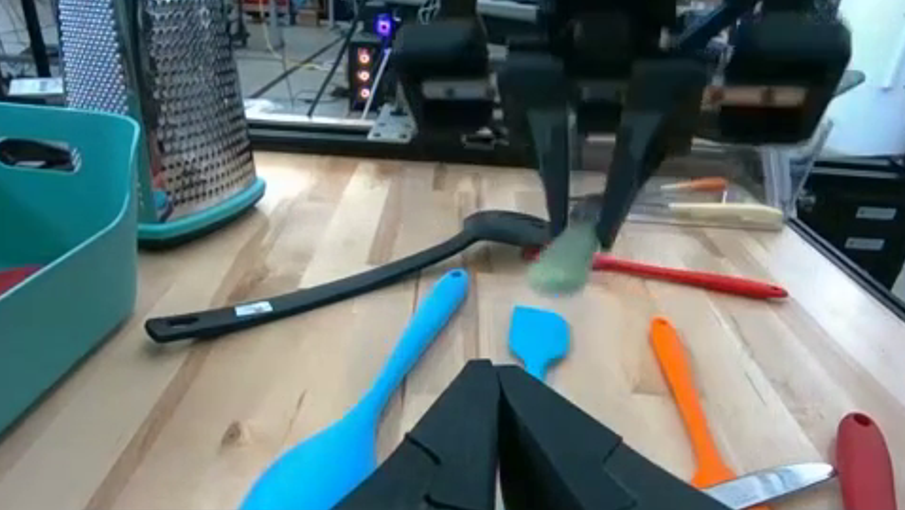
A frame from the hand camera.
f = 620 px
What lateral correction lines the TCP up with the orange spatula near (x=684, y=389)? Just about 5.2 inches to the right.
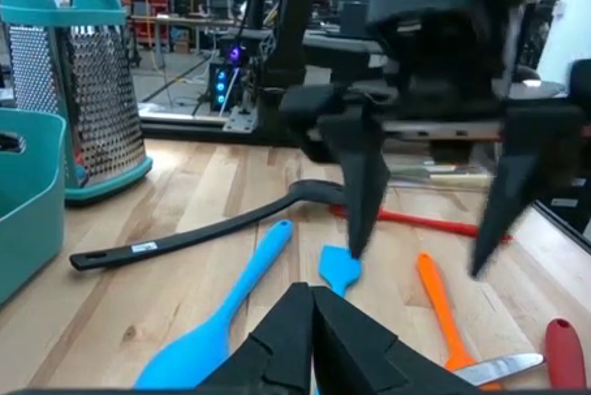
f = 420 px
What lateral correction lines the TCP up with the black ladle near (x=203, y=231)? Just about 3.2 inches to the left.
